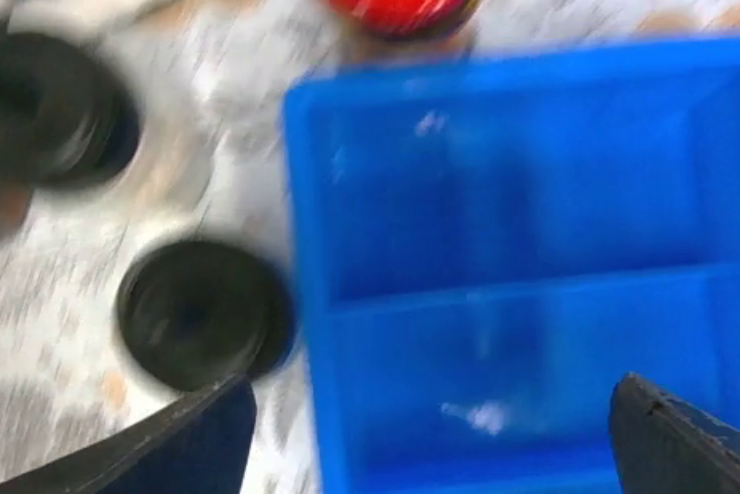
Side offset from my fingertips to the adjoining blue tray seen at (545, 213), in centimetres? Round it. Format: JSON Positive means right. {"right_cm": 6}
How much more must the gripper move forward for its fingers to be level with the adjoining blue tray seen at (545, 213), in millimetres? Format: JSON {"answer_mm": 177}
